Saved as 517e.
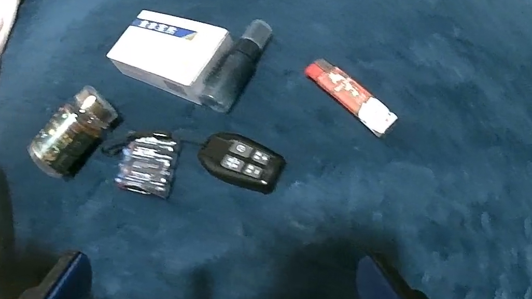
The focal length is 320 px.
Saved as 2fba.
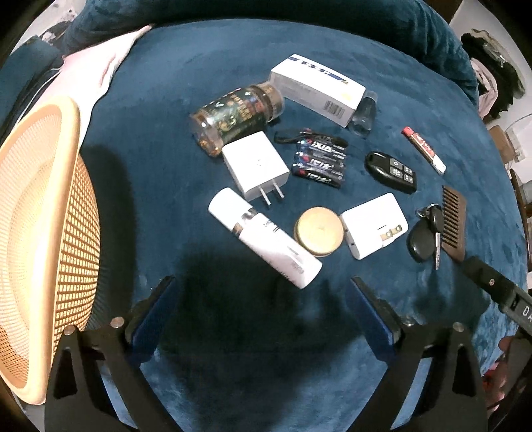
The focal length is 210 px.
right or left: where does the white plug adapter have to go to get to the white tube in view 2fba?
left
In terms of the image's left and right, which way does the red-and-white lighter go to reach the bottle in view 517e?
left
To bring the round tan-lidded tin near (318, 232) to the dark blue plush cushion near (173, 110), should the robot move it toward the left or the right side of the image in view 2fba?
left
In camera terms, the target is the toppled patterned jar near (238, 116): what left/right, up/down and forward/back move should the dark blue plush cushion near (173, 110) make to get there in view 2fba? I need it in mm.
86 right, 46 down, 47 back
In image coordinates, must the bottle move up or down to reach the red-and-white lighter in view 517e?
up
